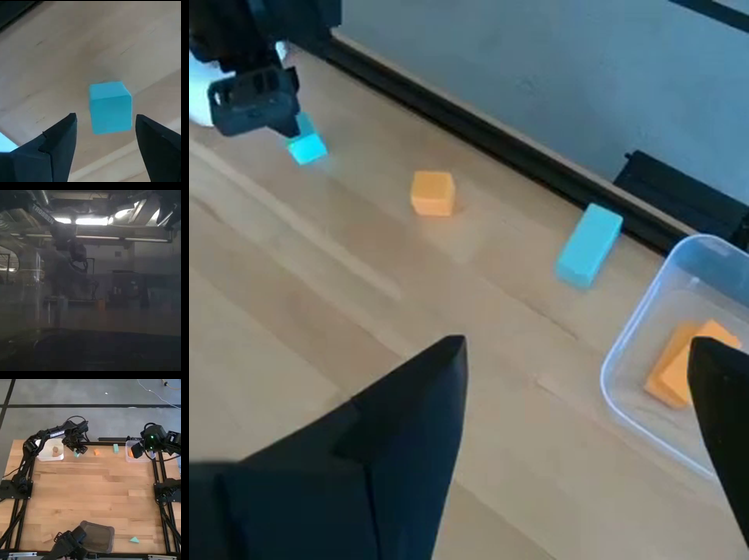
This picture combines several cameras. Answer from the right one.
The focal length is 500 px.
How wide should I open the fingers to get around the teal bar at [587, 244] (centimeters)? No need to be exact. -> The teal bar at [587, 244]: about 3 cm.
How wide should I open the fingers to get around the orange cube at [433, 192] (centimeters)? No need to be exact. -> The orange cube at [433, 192]: about 4 cm.
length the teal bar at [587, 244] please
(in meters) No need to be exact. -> Maybe 0.07 m.
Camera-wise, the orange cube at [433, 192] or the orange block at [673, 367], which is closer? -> Looks like the orange block.
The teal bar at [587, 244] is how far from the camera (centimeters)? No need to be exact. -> 41 cm, roughly.
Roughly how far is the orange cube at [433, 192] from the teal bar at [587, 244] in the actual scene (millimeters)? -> About 141 mm, straight-line.
